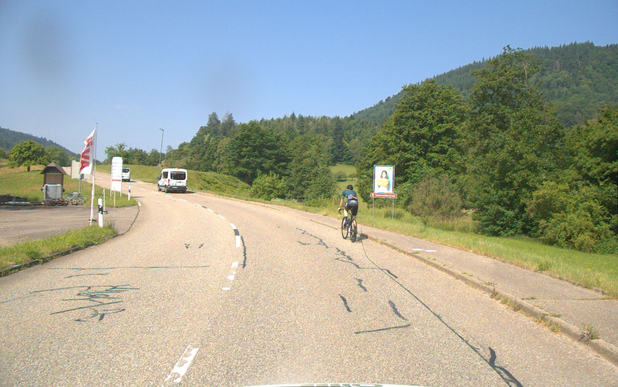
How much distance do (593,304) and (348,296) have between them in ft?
10.8

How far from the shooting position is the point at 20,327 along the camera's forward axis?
19.4 ft

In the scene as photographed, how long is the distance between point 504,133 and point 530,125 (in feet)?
8.54

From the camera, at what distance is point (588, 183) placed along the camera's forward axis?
128 feet

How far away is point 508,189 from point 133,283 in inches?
1700

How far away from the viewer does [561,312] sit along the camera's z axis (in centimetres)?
636

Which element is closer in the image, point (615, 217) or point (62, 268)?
point (62, 268)

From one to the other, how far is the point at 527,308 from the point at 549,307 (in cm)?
27

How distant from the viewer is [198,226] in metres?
21.6

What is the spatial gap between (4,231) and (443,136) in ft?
216

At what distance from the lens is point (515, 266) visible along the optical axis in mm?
10164

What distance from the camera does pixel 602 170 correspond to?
37162 millimetres

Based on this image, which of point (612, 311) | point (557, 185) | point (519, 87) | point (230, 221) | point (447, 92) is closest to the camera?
point (612, 311)

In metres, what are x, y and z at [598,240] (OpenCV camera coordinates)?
(19.70, 3.27, 35.95)

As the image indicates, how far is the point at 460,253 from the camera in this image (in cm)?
1227

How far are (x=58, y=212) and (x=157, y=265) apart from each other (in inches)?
864

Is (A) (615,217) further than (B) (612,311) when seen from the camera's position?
Yes

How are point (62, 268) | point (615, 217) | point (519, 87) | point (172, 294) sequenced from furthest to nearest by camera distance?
point (519, 87)
point (615, 217)
point (62, 268)
point (172, 294)

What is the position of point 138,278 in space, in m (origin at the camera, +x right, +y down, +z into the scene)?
(-3.15, 1.50, 9.33)

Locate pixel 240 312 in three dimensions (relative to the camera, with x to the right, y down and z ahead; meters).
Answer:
(-0.97, 1.52, 6.81)

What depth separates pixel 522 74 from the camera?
4959cm

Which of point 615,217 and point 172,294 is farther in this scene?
point 615,217

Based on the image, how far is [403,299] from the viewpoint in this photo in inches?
295
